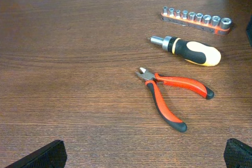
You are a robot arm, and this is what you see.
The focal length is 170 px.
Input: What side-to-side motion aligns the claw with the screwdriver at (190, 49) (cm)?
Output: 6.2 right
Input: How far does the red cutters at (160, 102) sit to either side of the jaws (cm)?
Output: 1.8 right
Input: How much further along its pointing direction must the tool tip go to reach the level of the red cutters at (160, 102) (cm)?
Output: 11.1
